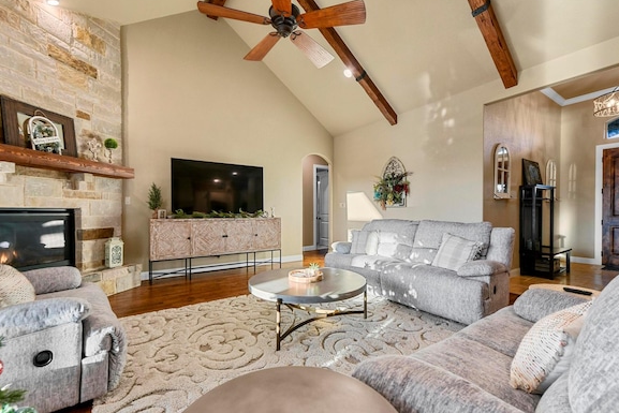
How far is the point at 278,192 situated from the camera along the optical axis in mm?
5944

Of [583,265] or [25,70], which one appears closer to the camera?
[25,70]

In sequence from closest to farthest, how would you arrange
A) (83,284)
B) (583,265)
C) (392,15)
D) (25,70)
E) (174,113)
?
1. (83,284)
2. (25,70)
3. (392,15)
4. (174,113)
5. (583,265)

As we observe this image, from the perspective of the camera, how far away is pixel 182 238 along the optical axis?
14.1 ft

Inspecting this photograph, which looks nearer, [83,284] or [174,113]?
[83,284]

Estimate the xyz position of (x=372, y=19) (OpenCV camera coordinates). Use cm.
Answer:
(87, -257, 406)

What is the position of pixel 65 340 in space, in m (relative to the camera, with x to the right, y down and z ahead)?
(-1.23, 0.68, 1.44)

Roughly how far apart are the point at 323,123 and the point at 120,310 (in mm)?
5254

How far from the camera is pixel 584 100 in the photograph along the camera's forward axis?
19.7 ft

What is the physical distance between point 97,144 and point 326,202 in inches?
207

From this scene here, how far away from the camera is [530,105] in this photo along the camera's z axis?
530 cm

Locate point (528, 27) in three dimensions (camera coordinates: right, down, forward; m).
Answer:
(2.48, -2.02, 3.32)

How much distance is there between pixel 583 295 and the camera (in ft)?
5.74

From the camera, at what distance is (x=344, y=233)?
6606 mm

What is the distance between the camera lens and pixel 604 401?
0.50 m

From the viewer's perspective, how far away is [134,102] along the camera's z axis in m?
4.32

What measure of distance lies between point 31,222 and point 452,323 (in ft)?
14.4

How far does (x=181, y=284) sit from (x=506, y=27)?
5.24 m

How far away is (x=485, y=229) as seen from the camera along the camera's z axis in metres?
3.03

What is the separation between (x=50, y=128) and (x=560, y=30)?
5.59 meters

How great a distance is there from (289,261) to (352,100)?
11.3 ft

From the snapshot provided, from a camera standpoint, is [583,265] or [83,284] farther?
[583,265]

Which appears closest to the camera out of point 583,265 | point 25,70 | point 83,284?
point 83,284
